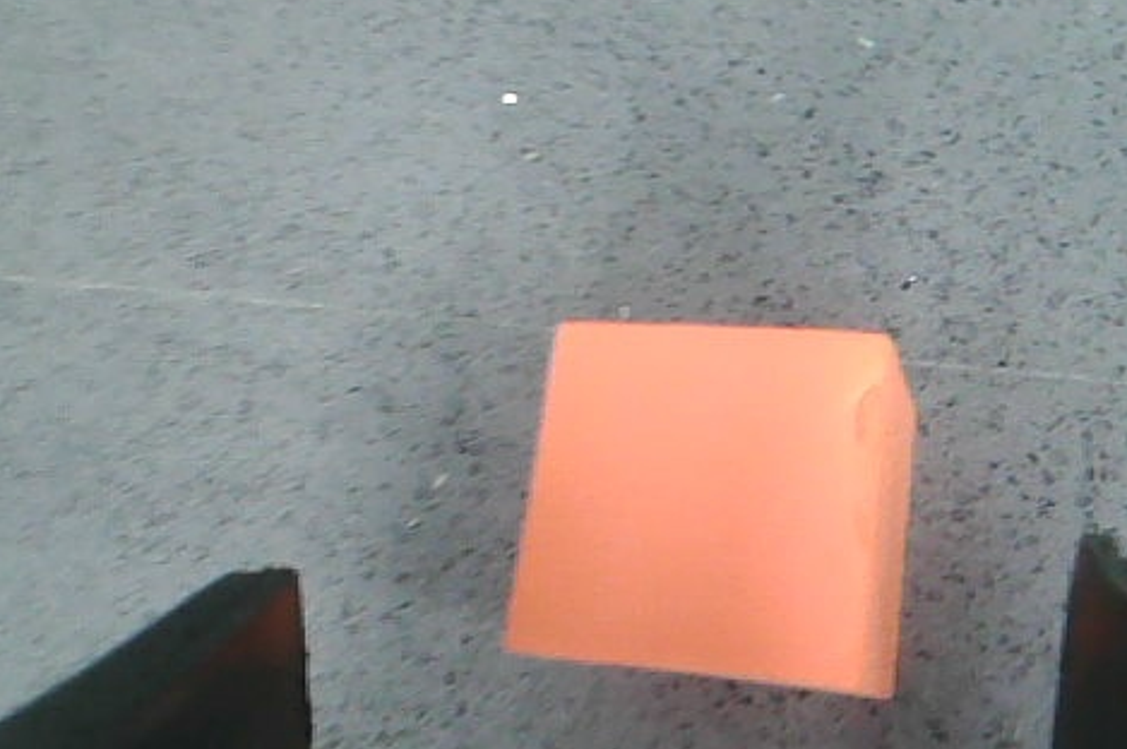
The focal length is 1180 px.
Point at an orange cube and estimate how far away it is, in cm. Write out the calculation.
Location: (714, 531)
Endpoints: (699, 673), (741, 327)
Size in pixels = sqrt((741 - 699)^2 + (673 - 327)^2) = 349 px
Actual size: about 6.0 cm
Depth = focal length * actual size / size in pixels = 1180 * 6.0 / 349 = 20.3 cm
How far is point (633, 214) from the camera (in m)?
0.286
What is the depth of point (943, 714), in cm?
23.8
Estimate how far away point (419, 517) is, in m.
0.278
